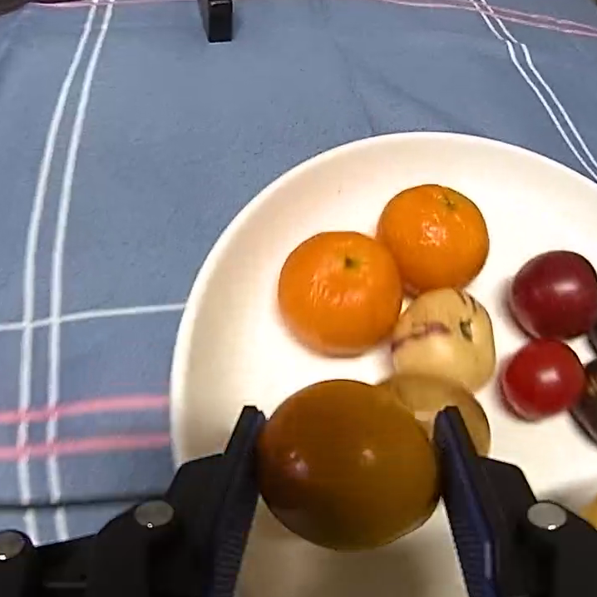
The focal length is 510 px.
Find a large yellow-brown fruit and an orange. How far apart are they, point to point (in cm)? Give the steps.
Large yellow-brown fruit: pixel (346, 463), depth ≈ 9.5 cm
Orange: pixel (341, 294), depth ≈ 17.2 cm
Offset in the image plane ≈ 3.2 cm
Depth offset = 17.2 - 9.5 = 7.7 cm
Distance = √(offset in the image plane² + depth offset²) = √(3.2² + 7.7²) = 8.3 cm
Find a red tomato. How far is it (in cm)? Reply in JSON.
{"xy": [545, 377], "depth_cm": 17.9}
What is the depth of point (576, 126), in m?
0.316
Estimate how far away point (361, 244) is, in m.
0.178
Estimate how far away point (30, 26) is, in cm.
27.9
